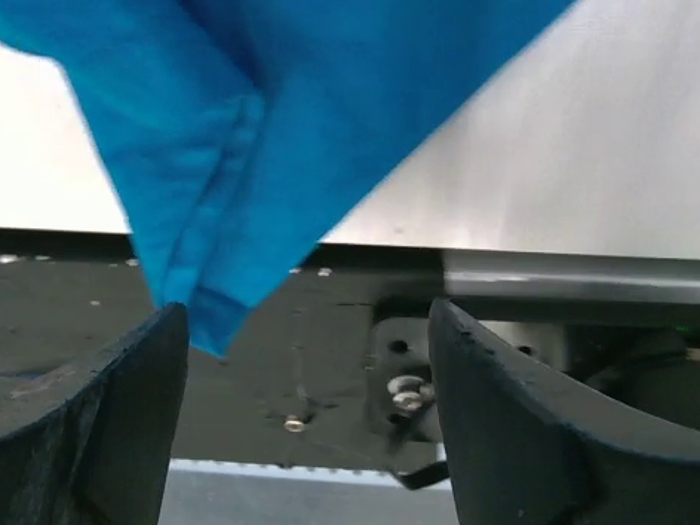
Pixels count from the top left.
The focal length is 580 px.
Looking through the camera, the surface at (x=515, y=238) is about 7.0 in away.
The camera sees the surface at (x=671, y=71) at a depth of 5.5 in.
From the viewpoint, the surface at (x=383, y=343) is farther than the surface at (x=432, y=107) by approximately 2.2 in.
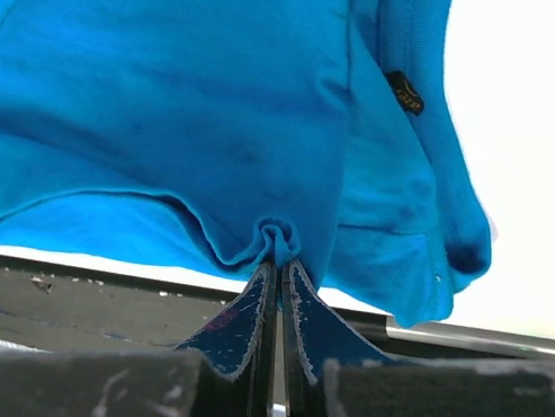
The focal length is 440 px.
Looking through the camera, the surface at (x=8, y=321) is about 16.5 in away.
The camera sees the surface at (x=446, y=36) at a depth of 5.5 in.
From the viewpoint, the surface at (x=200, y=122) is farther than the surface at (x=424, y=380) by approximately 6.0 in.
